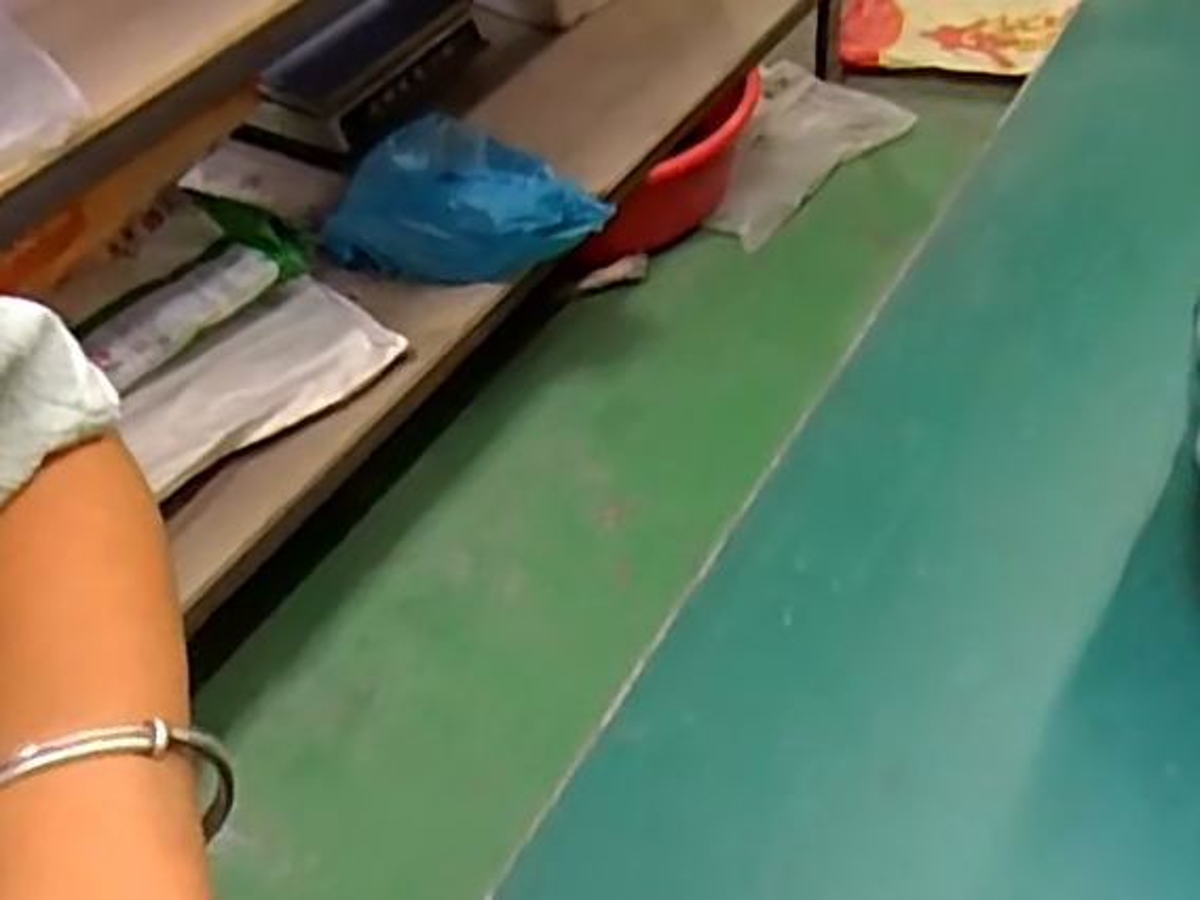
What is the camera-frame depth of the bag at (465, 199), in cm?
121.4
